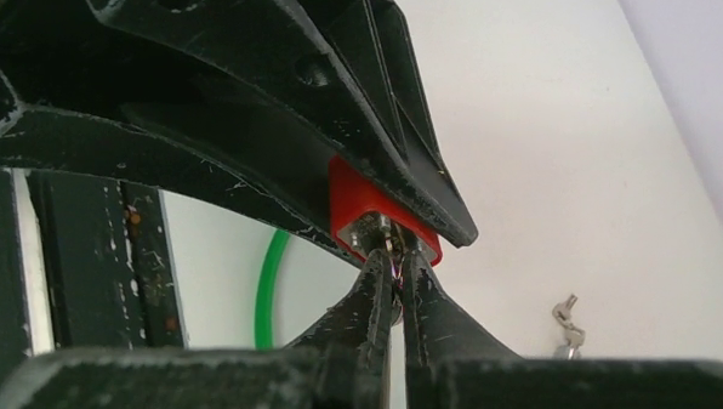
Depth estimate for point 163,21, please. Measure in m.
0.089 metres or so.

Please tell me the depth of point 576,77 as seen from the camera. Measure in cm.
65.5 centimetres or so.

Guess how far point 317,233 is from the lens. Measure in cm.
Approximately 14.9 centimetres.

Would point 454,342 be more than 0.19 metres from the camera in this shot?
no

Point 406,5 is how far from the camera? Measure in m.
0.563 metres.

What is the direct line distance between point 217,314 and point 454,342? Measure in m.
Just about 0.310 metres.

